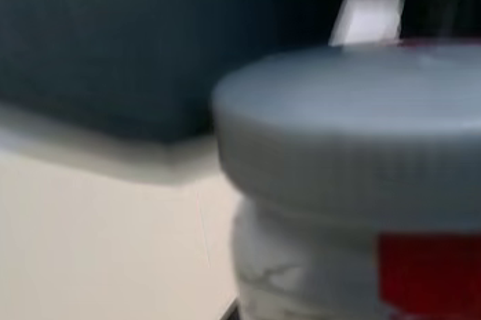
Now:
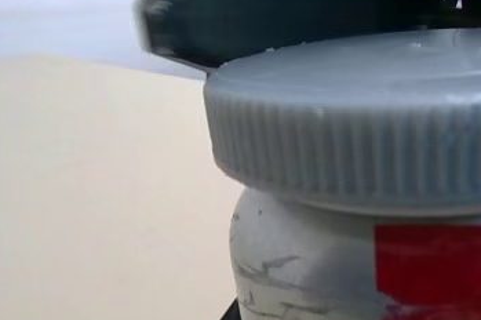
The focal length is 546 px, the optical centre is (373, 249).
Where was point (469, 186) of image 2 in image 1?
moved
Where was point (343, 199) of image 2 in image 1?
moved
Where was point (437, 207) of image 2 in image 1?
moved
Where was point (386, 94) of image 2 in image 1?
moved
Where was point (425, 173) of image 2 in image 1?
moved
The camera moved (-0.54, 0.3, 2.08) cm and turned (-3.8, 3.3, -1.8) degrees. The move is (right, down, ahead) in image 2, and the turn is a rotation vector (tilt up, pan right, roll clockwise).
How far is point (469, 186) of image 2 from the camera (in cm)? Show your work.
In image 1: it moved, so can't triangulate
Estimated depth ≈ 6.1 cm
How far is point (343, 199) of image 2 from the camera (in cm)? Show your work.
In image 1: it moved, so can't triangulate
Estimated depth ≈ 6.3 cm
